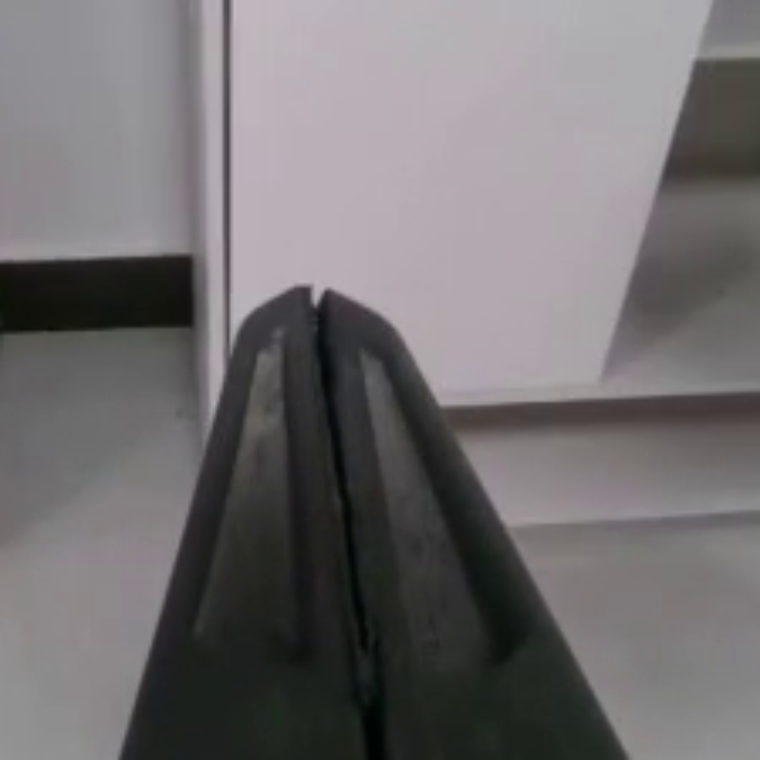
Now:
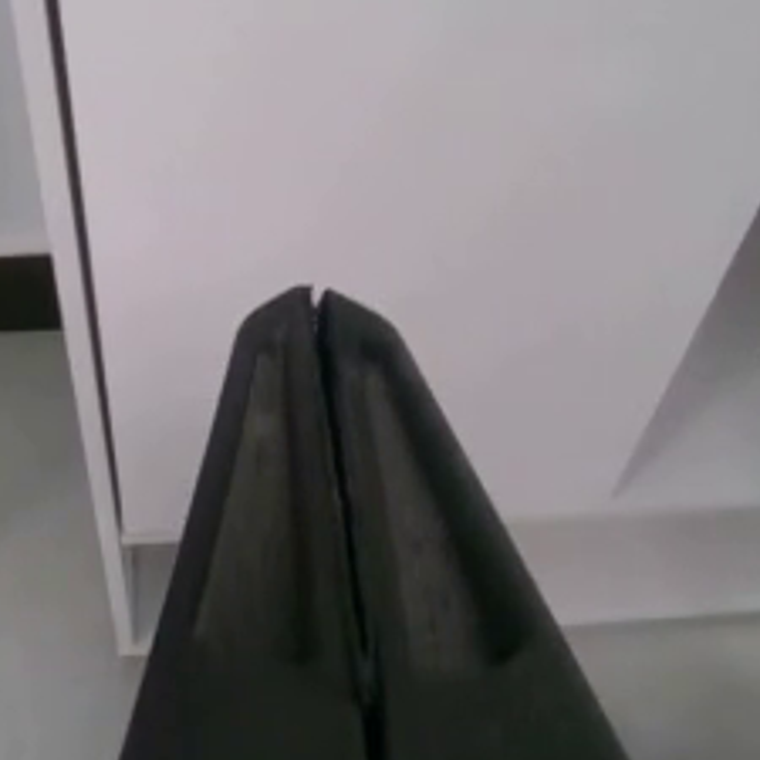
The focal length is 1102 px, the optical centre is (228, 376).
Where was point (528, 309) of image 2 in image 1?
[527, 199]
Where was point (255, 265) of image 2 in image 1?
[337, 155]
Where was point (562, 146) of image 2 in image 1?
[542, 64]
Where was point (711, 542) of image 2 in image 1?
[687, 458]
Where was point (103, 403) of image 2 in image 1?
[222, 279]
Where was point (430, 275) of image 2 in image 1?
[457, 167]
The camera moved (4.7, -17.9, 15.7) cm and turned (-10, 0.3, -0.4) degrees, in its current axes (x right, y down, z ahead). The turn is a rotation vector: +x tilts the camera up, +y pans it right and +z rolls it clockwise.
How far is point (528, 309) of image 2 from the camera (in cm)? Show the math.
Match in image 1: (527, 199)
Lens distortion: small
With the camera's turn undone = (527, 199) rotated by (10, -0.3, 0.4) degrees = (536, -3)
Disparity in y = -3 - 309 = -312 px
Pixels from centre = -3 - 376 = -379 px
Depth = (focal length · move down - pixels from centre · move ahead) / disparity = (1102 · (-17.9) - (-379) · 15.7) / (-312) = (-19725.8 - (-5950.3)) / (-312) = -13775.5 / (-312) = 44.2 cm
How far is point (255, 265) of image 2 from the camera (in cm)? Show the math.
Match in image 1: (337, 155)
Lens distortion: small
With the camera's turn undone = (337, 155) rotated by (10, -0.3, 0.4) degrees = (339, -54)
Disparity in y = -54 - 265 = -319 px
Pixels from centre = -54 - 376 = -430 px
Depth = (focal length · move down - pixels from centre · move ahead) / disparity = (1102 · (-17.9) - (-430) · 15.7) / (-319) = (-19725.8 - (-6751)) / (-319) = -12974.8 / (-319) = 40.7 cm
